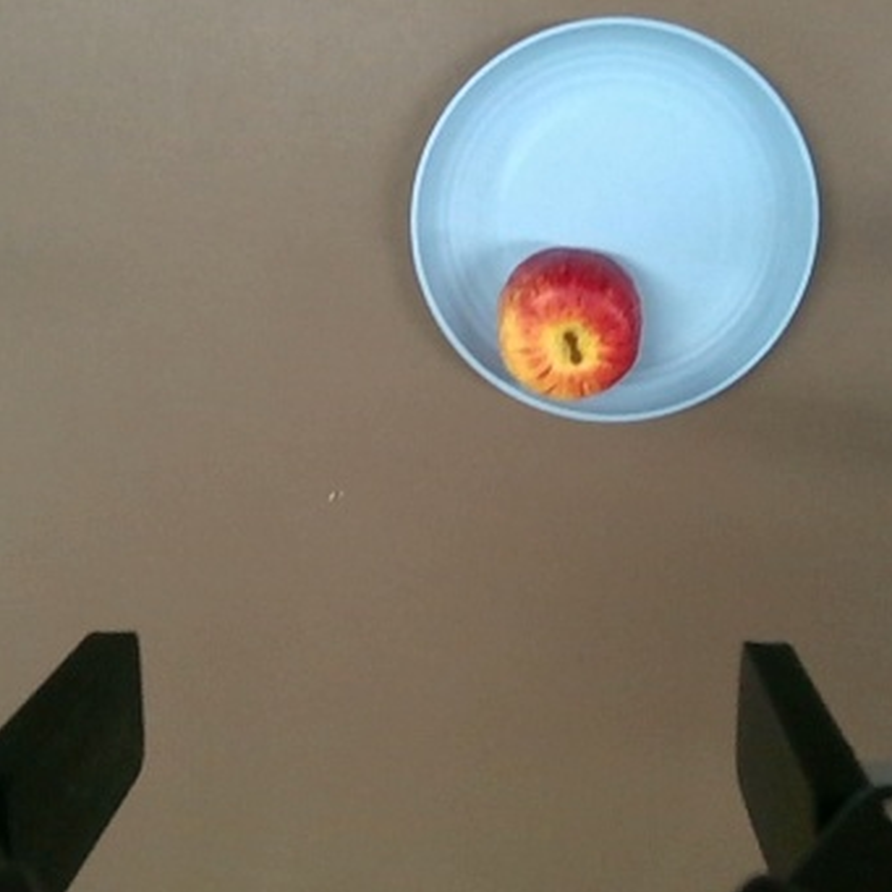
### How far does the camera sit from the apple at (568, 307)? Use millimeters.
I'd estimate 467 mm.

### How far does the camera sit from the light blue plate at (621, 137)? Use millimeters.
I'd estimate 506 mm.

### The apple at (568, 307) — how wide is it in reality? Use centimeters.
6.6 cm, roughly.

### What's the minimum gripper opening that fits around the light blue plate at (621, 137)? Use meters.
That'd be about 0.199 m.

